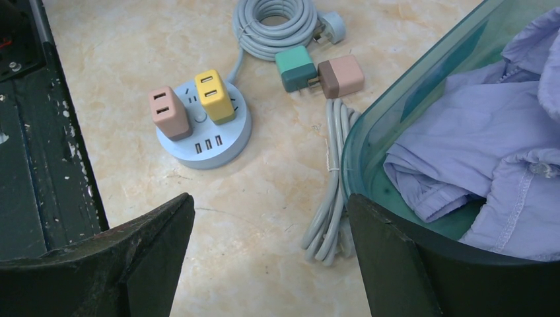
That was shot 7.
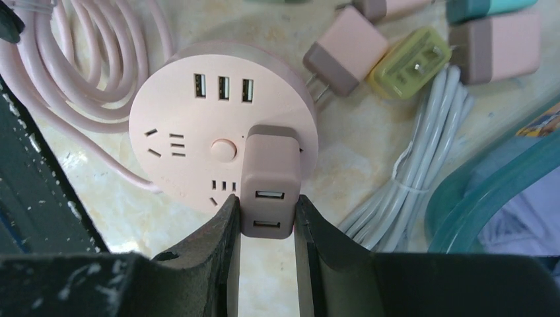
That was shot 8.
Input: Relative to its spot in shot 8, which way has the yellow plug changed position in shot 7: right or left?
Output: left
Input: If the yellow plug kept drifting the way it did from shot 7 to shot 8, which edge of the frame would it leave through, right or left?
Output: right
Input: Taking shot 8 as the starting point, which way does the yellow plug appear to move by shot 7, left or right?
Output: left
